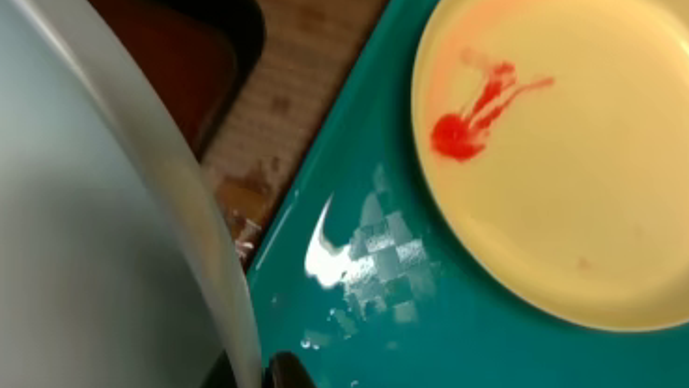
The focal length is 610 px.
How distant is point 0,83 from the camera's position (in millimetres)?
85

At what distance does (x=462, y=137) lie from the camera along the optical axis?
297 mm

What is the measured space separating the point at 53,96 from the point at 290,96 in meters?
0.200

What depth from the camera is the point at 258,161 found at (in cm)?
27.2

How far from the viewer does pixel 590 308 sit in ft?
0.967

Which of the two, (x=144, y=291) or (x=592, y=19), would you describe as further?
(x=592, y=19)

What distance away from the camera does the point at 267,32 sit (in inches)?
11.12

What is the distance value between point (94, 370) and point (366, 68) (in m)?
0.208

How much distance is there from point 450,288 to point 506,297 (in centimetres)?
2.7

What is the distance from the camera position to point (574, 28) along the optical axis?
32.3 cm

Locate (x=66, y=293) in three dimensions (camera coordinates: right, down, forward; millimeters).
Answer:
(-48, 17, 100)

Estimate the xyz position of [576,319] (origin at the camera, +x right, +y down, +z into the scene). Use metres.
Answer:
(0.101, 0.055, 0.288)

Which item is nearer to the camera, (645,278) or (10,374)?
(10,374)

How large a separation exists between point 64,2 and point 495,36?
0.261 m

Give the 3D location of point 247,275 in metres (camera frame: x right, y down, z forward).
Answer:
(-0.042, 0.034, 0.255)

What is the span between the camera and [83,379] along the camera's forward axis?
10.8 cm

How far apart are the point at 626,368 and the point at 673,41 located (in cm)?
16.7

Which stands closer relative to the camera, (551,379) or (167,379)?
(167,379)

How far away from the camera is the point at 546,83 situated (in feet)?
1.030

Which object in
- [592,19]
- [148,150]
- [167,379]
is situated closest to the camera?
[148,150]

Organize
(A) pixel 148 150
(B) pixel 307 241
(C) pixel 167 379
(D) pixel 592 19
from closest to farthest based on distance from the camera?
(A) pixel 148 150, (C) pixel 167 379, (B) pixel 307 241, (D) pixel 592 19

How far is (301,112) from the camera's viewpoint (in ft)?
0.923

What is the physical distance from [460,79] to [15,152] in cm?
24.2
